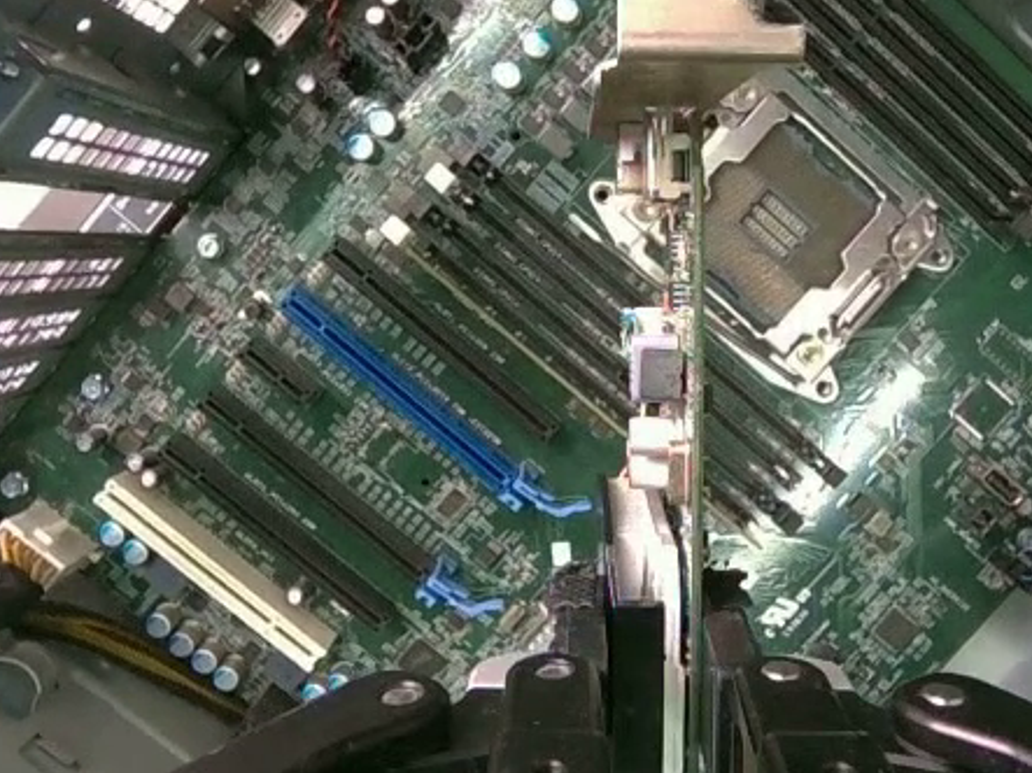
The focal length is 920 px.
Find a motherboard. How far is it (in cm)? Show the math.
Location: (352, 394)
Edge pixels: (249, 62), (966, 635)
Size in pixels = sqrt((966 - 249)^2 + (635 - 62)^2) = 918 px
True size: about 29.4 cm
Depth = focal length * true size / size in pixels = 920 * 29.4 / 918 = 29.5 cm
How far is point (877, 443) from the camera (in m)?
0.298
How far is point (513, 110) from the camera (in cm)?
28.4
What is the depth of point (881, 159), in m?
0.288
